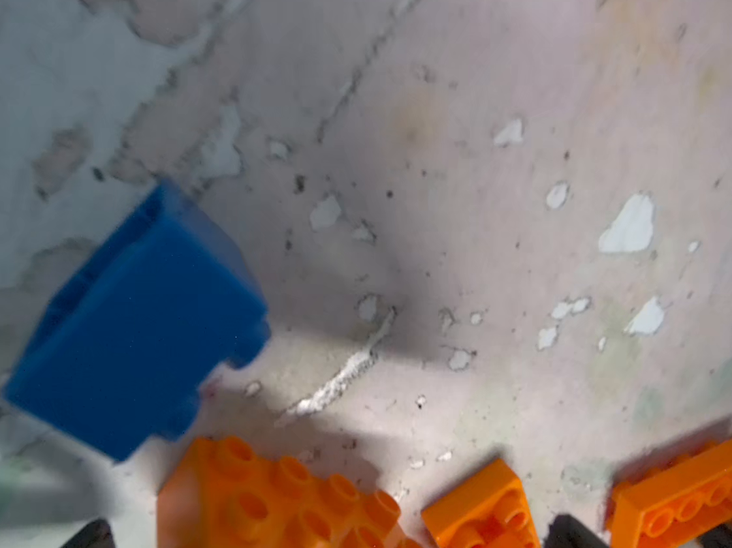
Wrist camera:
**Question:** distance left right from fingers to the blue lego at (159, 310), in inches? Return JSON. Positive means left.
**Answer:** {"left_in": 0.9}

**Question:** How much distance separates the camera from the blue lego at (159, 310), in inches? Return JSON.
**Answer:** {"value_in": 2.3}

